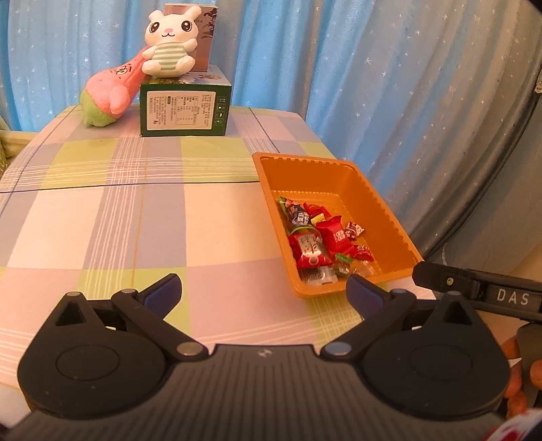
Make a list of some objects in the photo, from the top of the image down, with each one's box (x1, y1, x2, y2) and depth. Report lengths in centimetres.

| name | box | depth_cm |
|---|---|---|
| brown box | [164, 3, 217, 72] | 48.2 |
| white plush toy | [142, 6, 202, 78] | 41.8 |
| pink plush toy | [80, 47, 147, 127] | 46.2 |
| green box | [140, 65, 232, 137] | 50.3 |
| orange plastic basket | [252, 153, 422, 298] | 49.3 |
| red snack packet | [303, 203, 331, 219] | 41.7 |
| red snack packet | [315, 215, 357, 257] | 36.7 |
| red snack packet | [345, 222, 364, 241] | 40.6 |
| red snack packet | [289, 233, 332, 269] | 31.0 |
| red snack packet | [352, 245, 374, 262] | 37.7 |

